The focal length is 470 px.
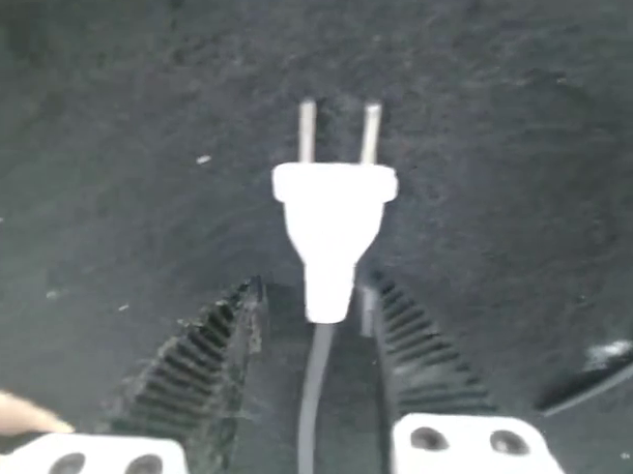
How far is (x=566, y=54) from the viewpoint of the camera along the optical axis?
93 millimetres

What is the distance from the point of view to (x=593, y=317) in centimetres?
12.4

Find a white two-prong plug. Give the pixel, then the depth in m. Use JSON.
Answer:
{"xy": [333, 208], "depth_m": 0.099}

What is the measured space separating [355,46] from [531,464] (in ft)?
0.26

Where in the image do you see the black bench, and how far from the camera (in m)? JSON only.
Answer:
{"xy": [104, 109], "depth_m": 0.096}

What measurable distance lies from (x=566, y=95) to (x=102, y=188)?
3.96 inches

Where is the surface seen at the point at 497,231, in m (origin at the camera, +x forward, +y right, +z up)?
(0.112, 0.042, 0.001)

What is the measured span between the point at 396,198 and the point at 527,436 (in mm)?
53

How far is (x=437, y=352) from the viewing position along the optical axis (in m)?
0.10

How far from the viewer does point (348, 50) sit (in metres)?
0.09

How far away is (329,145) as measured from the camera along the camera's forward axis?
101mm

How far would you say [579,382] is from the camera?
0.14m

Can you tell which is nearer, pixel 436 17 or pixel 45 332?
pixel 436 17

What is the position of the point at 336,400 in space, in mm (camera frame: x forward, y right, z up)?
(137, 6, -47)

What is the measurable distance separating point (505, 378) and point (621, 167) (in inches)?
2.50

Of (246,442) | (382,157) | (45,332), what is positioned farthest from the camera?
(246,442)

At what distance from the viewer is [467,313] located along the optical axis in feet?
0.40

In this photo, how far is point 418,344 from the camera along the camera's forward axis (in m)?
0.10

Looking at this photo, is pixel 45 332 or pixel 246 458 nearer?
pixel 45 332
